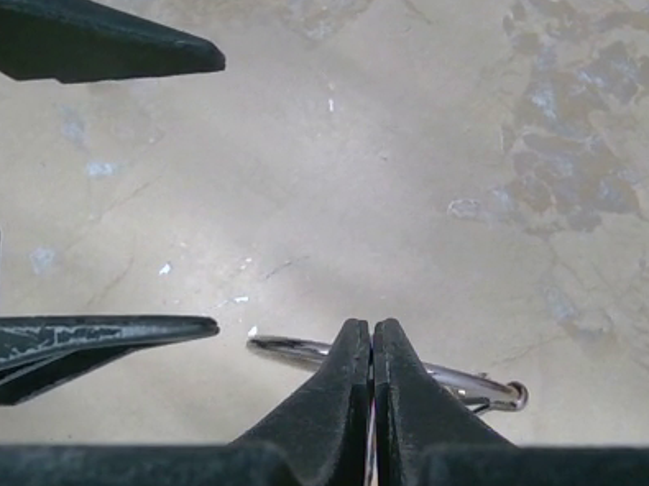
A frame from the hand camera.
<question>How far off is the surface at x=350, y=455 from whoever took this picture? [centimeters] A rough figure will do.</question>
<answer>8 cm.</answer>
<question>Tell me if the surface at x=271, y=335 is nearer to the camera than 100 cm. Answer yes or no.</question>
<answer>Yes.</answer>
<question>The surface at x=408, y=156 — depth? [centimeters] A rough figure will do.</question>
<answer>42 cm.</answer>
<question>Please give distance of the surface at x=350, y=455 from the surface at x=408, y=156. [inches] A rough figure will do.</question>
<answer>14 in.</answer>
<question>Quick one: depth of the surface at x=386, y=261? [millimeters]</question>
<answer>398 mm.</answer>
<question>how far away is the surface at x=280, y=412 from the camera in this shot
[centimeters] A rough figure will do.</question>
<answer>9 cm.</answer>
